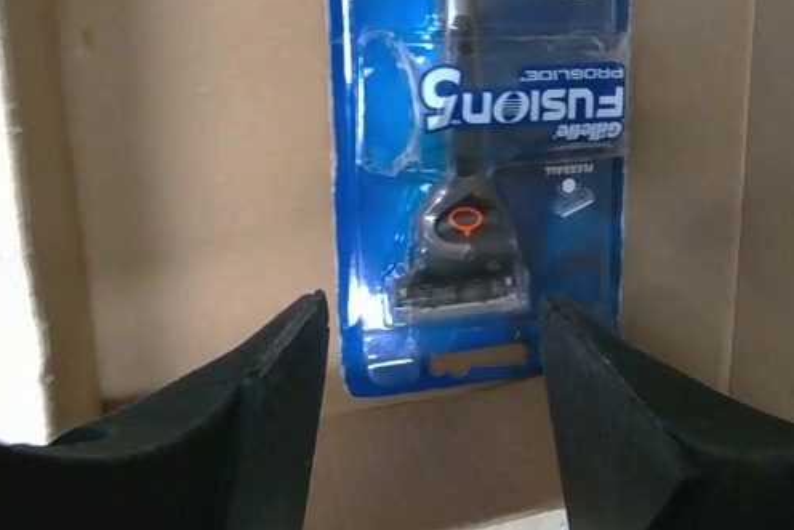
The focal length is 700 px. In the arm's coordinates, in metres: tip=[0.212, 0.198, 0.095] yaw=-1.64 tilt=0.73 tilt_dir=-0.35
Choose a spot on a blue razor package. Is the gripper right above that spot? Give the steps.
Blue razor package: at (482, 92)
Where the gripper would land: (380, 238)
Error right in the picture: about 0.026 m
Error up in the picture: about 0.046 m
Picture right, in the arm's axes = (cos(yaw), sin(yaw)) = (cos(-1.64), sin(-1.64)) = (-0.069, -0.998)
Picture up, in the arm's axes = (-sin(yaw), cos(yaw)) = (0.998, -0.069)
Move = error right * picture right + error up * picture up = 0.026 * (-0.069, -0.998) + 0.046 * (0.998, -0.069) = (0.044, -0.029) m
New position = tip + move = (0.212, 0.198) + (0.044, -0.029) = (0.256, 0.169) m
Distance to move = sqrt(0.044^2 + (-0.029)^2) = 0.053 m
Lined up (within 0.02 m)? 0.053 >= 0.02, so no
